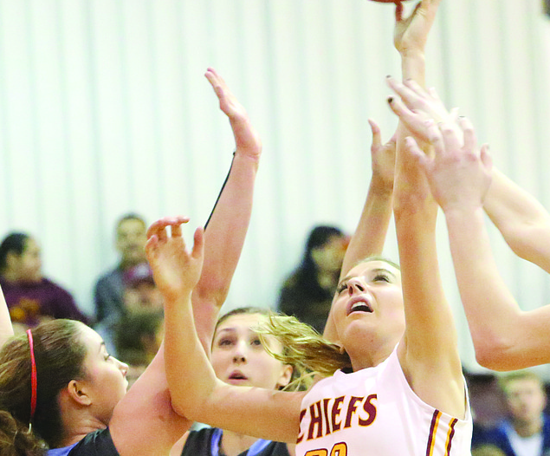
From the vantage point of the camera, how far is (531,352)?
5.55 meters

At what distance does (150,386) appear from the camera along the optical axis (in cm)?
659

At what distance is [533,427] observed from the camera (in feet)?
52.5

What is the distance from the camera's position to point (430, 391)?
621cm

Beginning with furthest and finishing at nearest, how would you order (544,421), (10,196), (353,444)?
(10,196)
(544,421)
(353,444)

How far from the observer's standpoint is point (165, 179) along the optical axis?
19.9m

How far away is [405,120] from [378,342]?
3.72 ft

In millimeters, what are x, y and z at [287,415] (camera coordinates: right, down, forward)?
(32, 492, 6783)

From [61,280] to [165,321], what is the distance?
1294 cm

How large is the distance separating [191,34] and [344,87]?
130 cm

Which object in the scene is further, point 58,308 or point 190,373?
point 58,308

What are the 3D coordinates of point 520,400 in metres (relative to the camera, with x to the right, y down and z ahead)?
(1.53, 1.07, 16.00)

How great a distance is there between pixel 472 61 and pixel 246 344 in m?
12.6

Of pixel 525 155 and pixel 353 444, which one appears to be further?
pixel 525 155

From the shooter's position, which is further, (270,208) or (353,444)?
(270,208)

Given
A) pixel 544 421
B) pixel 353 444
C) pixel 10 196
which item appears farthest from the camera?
pixel 10 196

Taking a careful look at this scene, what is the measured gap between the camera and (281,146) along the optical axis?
20300mm

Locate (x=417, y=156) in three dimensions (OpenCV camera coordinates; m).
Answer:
(0.31, -0.16, 5.73)

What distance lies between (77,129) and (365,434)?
44.8ft

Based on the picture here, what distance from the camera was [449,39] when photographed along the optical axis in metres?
21.0

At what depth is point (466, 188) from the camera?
18.6ft

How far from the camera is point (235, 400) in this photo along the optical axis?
6.77 meters

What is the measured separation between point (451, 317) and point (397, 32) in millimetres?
876
